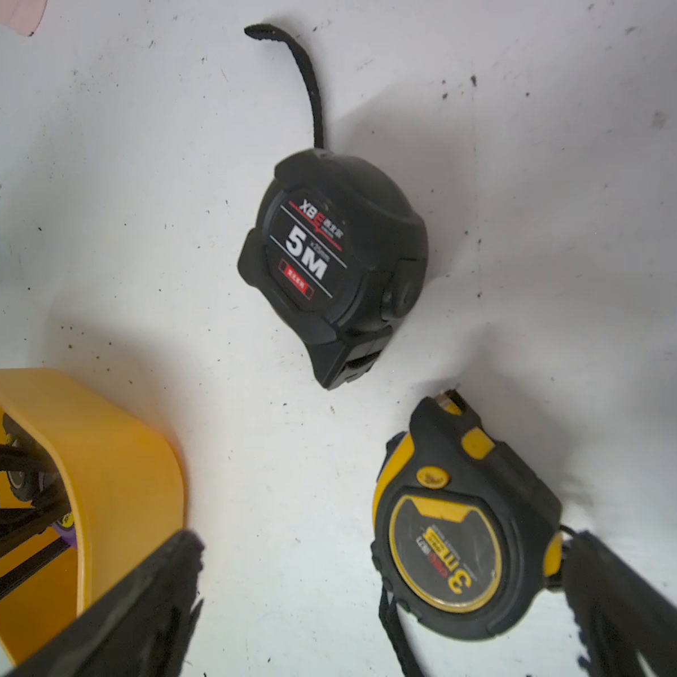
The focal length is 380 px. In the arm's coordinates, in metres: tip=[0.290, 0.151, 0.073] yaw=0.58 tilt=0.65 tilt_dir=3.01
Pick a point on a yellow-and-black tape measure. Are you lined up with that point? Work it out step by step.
Yellow-and-black tape measure: pixel (462, 528)
Spot straight below the gripper: (429, 495)
Error right in the picture ~ 0.011 m
Error up in the picture ~ -0.007 m
Picture right, in the arm's axes = (cos(yaw), sin(yaw)) = (cos(0.58), sin(0.58)) = (0.836, 0.548)
Picture up, in the arm's axes = (-sin(yaw), cos(yaw)) = (-0.548, 0.836)
Move = error right * picture right + error up * picture up = 0.011 * (0.836, 0.548) + (-0.007) * (-0.548, 0.836) = (0.013, 0.000) m
Target = tip + move = (0.290, 0.151) + (0.013, 0.000) = (0.303, 0.151) m
Distance to move = sqrt(0.013**2 + 0.000**2) = 0.013 m
Lined up (within 0.02 m)? 0.013 < 0.02, so yes
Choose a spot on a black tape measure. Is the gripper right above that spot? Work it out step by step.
Black tape measure: pixel (334, 264)
Spot straight below the gripper: (429, 495)
Error right in the picture ~ -0.034 m
Error up in the picture ~ 0.072 m
Picture right, in the arm's axes = (cos(yaw), sin(yaw)) = (cos(0.58), sin(0.58)) = (0.836, 0.548)
Picture up, in the arm's axes = (-sin(yaw), cos(yaw)) = (-0.548, 0.836)
Move = error right * picture right + error up * picture up = -0.034 * (0.836, 0.548) + 0.072 * (-0.548, 0.836) = (-0.068, 0.042) m
Target = tip + move = (0.290, 0.151) + (-0.068, 0.042) = (0.222, 0.193) m
Distance to move = sqrt((-0.068)**2 + 0.042**2) = 0.080 m
Lined up (within 0.02 m)? 0.080 >= 0.02, so no
